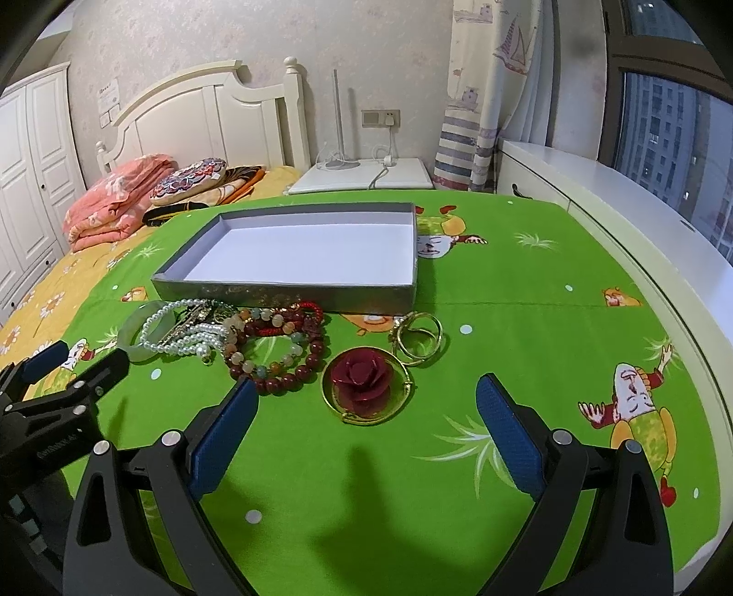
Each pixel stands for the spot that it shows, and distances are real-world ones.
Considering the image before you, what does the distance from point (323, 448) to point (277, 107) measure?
139.1cm

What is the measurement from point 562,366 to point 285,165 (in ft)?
4.65

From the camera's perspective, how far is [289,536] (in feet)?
0.38

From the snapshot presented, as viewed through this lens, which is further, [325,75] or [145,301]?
[325,75]

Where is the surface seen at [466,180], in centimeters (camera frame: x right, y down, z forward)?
(35.3, -44.7, 92.0)

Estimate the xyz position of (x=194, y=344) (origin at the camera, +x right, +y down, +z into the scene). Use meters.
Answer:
(-0.159, 0.038, 0.220)

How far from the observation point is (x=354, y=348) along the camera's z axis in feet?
0.67

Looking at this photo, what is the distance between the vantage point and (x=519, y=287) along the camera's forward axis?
0.848 feet

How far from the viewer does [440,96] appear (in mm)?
1001

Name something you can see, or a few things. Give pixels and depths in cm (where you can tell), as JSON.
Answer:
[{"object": "jade bangle", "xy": [126, 341]}, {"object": "window ledge", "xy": [642, 201]}, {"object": "gold ring", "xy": [364, 378]}, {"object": "pearl necklace", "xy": [183, 344]}, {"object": "empty grey box", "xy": [284, 289], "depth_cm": 23.4}]

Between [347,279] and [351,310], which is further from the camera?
[347,279]

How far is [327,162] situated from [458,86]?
0.70 metres

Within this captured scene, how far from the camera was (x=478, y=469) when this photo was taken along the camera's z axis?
0.14m

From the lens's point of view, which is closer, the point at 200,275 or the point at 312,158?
the point at 200,275

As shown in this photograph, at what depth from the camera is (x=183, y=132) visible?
1.08m

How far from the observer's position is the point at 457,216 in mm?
380

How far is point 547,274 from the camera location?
0.892 ft

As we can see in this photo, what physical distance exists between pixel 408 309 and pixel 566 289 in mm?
182
